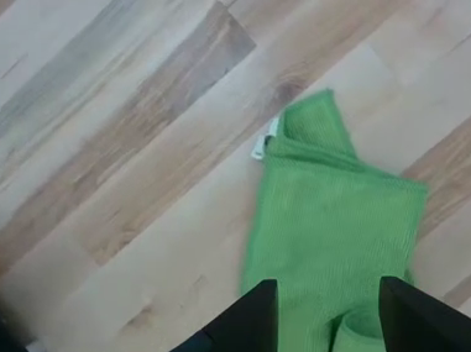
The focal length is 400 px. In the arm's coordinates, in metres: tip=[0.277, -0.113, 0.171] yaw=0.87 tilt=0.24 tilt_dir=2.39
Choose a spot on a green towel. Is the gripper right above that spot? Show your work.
Green towel: pixel (339, 214)
Going straight down, the gripper lands at: (302, 227)
Gap right in the image ≈ 0.025 m
Gap up in the image ≈ 0.009 m
Image right, in the arm's axes = (cos(yaw), sin(yaw)) = (cos(0.87), sin(0.87)) = (0.645, 0.764)
Image up, in the arm's axes = (-sin(yaw), cos(yaw)) = (-0.764, 0.645)
Move = gap right * image right + gap up * image up = 0.025 * (0.645, 0.764) + 0.009 * (-0.764, 0.645) = (0.009, 0.025) m
Target = tip + move = (0.277, -0.113) + (0.009, 0.025) = (0.286, -0.088) m
Distance to move = sqrt(0.009^2 + 0.025^2) = 0.027 m
Lined up (within 0.02 m)? 0.027 >= 0.02, so no
